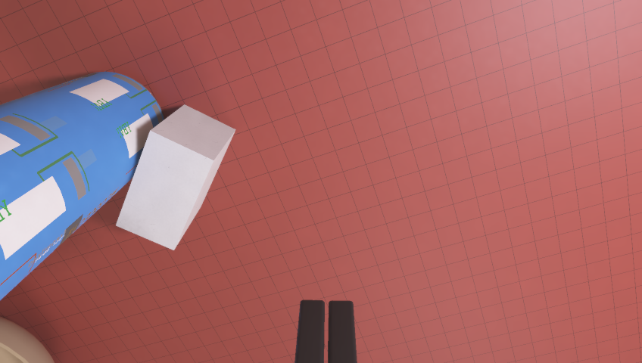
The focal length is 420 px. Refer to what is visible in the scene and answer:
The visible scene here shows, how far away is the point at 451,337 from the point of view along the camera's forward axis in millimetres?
286

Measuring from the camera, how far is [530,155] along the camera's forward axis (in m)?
0.23

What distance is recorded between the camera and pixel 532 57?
210 mm

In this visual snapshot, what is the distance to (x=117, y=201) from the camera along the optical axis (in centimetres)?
25.0

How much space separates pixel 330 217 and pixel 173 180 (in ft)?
0.31

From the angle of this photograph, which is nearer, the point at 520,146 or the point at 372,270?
the point at 520,146

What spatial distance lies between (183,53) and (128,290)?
16.1 centimetres

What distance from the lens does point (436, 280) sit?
0.27 meters

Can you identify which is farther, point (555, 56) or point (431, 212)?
point (431, 212)

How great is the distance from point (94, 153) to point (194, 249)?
0.378ft

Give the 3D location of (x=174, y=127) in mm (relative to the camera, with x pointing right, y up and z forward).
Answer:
(-68, 25, 197)

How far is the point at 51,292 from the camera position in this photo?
28.0 cm

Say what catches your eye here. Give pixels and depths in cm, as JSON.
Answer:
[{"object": "block", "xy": [174, 175], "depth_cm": 19.2}, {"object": "can", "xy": [65, 162], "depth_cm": 14.5}]

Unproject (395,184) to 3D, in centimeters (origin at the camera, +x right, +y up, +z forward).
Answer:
(4.2, -0.2, 24.0)

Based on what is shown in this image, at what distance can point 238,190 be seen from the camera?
0.24m

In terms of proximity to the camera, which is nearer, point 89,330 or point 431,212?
point 431,212

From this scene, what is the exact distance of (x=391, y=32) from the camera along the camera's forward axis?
0.21 meters

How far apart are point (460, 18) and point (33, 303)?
0.32 metres
